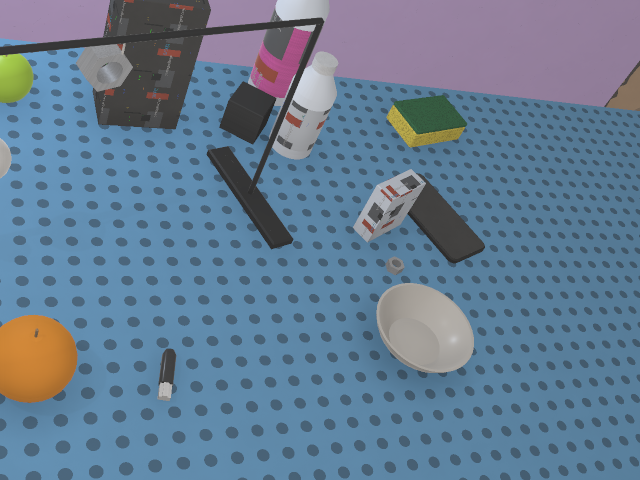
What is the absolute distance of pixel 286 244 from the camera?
97.7 centimetres

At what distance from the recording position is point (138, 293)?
0.86 metres

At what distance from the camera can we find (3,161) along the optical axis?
706 mm

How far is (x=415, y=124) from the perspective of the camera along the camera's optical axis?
1.18 m

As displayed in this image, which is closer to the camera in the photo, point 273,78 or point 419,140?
point 273,78

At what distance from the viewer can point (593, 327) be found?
1.07m

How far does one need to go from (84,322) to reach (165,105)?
12.38 inches

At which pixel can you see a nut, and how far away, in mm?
(396, 263), 1019 mm

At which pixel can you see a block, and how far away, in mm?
[247, 112], 1044 mm

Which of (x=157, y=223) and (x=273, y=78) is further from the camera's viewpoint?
(x=273, y=78)

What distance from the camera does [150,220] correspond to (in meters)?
0.93

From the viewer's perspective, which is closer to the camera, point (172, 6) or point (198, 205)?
point (172, 6)

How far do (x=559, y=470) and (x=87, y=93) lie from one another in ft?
2.35

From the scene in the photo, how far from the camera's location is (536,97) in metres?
1.90

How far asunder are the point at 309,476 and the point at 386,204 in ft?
1.12

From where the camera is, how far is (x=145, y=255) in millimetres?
898

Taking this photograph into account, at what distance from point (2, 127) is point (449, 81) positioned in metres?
1.08

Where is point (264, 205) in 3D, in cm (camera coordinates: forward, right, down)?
(99.4, -6.7, -4.2)

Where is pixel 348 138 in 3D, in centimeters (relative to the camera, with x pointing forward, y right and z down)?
(115.5, 4.0, -14.2)
